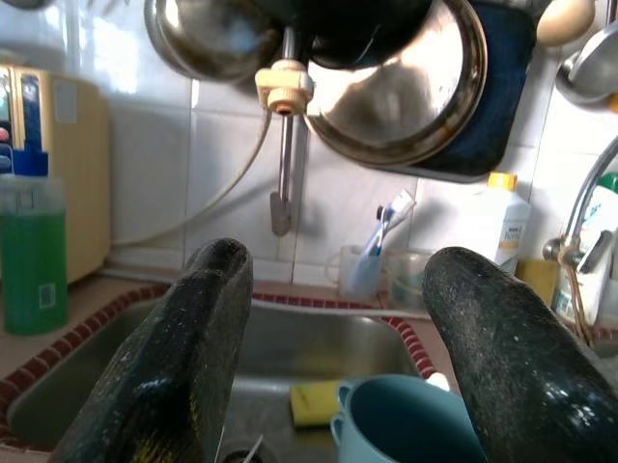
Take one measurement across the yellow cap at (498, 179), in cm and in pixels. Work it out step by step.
Physical span ~ 3.8 cm
Edges: (489, 178), (515, 183)
Span in the image = sqrt((515 - 489)**2 + (183 - 178)**2) = 26 px
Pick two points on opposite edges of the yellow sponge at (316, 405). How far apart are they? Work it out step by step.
Physical span ~ 6.4 cm
Edges: (314, 383), (318, 425)
Span in the image = sqrt((318 - 314)**2 + (425 - 383)**2) = 42 px
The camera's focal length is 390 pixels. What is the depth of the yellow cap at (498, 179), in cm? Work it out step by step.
Distance from the camera = focal length * physical span / span in the image = 390 * 3.8 / 26 = 57.0 cm
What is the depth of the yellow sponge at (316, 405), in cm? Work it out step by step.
Distance from the camera = focal length * physical span / span in the image = 390 * 6.4 / 42 = 59.4 cm
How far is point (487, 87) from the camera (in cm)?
56.4
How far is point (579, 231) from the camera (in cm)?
63.5
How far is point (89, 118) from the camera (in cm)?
53.4
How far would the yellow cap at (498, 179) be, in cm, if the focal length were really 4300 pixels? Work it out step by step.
Distance from the camera = focal length * physical span / span in the image = 4300 * 3.8 / 26 = 628.5 cm
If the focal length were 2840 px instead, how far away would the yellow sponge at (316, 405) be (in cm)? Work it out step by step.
Distance from the camera = focal length * physical span / span in the image = 2840 * 6.4 / 42 = 432.8 cm
